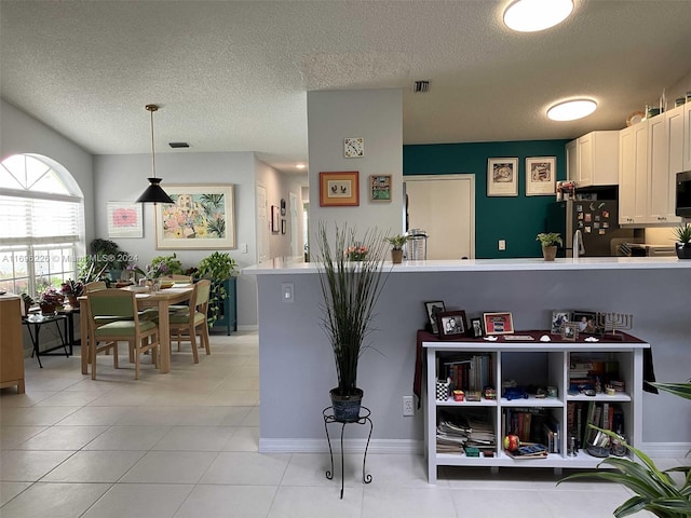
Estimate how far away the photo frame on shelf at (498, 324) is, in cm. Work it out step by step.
Opposite edges: (483, 323), (513, 323)
Physical span ≈ 16.6 cm
Span in pixels = 513 - 483 = 30 px
Focal length ≈ 480 px
Distance from the camera = focal length * physical span / span in pixels = 480 * 16.6 / 30 = 265.6 cm
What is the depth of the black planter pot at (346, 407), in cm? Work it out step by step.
Opposite edges: (347, 388), (347, 422)
Physical span ≈ 17.7 cm
Span in pixels = 422 - 388 = 34 px
Distance from the camera = focal length * physical span / span in pixels = 480 * 17.7 / 34 = 249.9 cm
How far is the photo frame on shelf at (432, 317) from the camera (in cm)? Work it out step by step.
Opposite edges: (430, 300), (438, 333)
Physical span ≈ 19.4 cm
Span in pixels = sqrt((438 - 430)^2 + (333 - 300)^2) = 34 px
Distance from the camera = focal length * physical span / span in pixels = 480 * 19.4 / 34 = 273.9 cm
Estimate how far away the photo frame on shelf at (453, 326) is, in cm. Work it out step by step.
Opposite edges: (437, 324), (467, 324)
Physical span ≈ 16.3 cm
Span in pixels = 467 - 437 = 30 px
Distance from the camera = focal length * physical span / span in pixels = 480 * 16.3 / 30 = 260.8 cm
